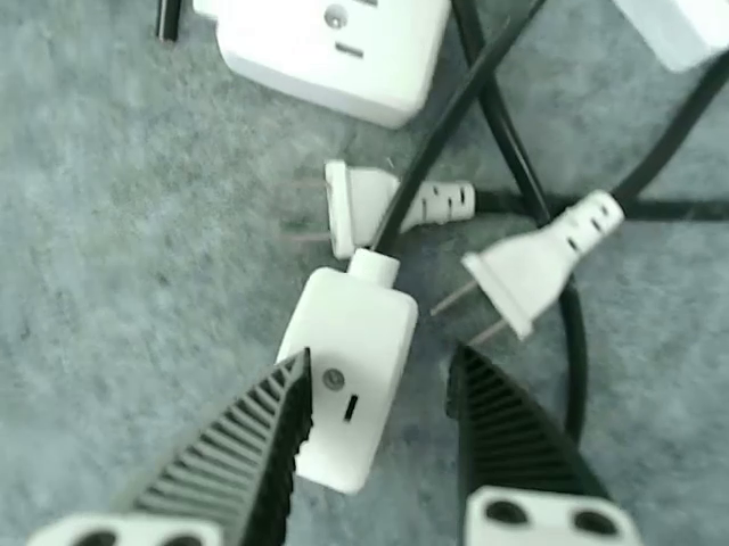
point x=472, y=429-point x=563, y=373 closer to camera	Point x=472, y=429
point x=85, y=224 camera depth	0.124 m
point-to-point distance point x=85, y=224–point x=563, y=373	0.122 m
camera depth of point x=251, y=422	0.092 m
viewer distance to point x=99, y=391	0.128 m
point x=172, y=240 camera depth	0.125 m
